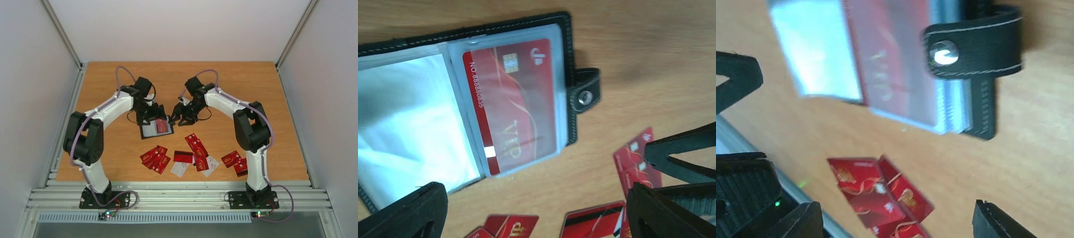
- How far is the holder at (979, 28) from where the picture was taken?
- 10.2 centimetres
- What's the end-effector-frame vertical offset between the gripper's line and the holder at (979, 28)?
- up 5.3 centimetres
